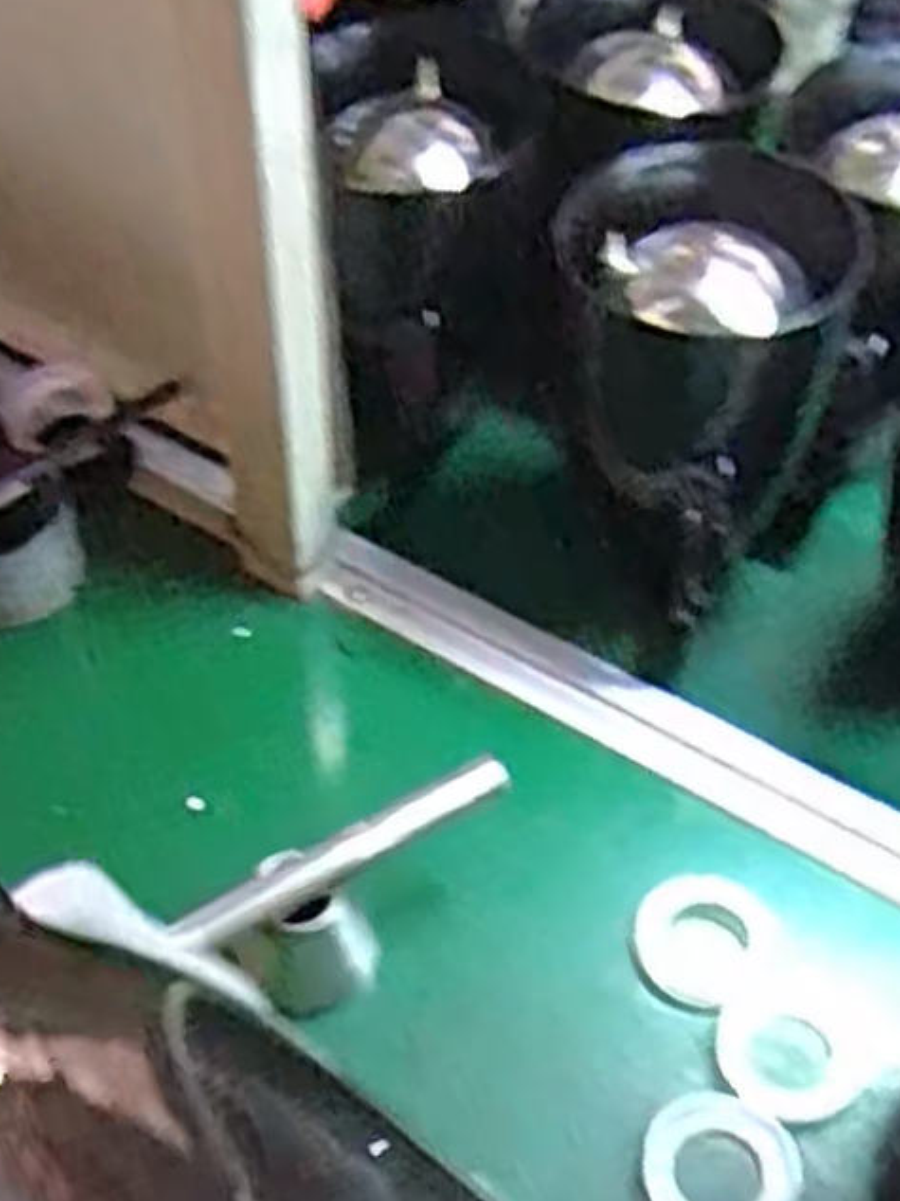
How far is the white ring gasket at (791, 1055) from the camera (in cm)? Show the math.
Edge pixels: (721, 1009), (856, 1101)
Actual size ≈ 6.8 cm
Apparent size = sqrt((856 - 721)^2 + (1101 - 1009)^2) = 163 px
Focal length ≈ 1480 px
Depth = focal length * actual size / apparent size = 1480 * 6.8 / 163 = 61.7 cm
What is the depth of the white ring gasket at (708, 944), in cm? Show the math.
Edge pixels: (629, 937), (770, 937)
Actual size ≈ 6.2 cm
Apparent size = 770 - 629 = 141 px
Depth = focal length * actual size / apparent size = 1480 * 6.2 / 141 = 65.1 cm
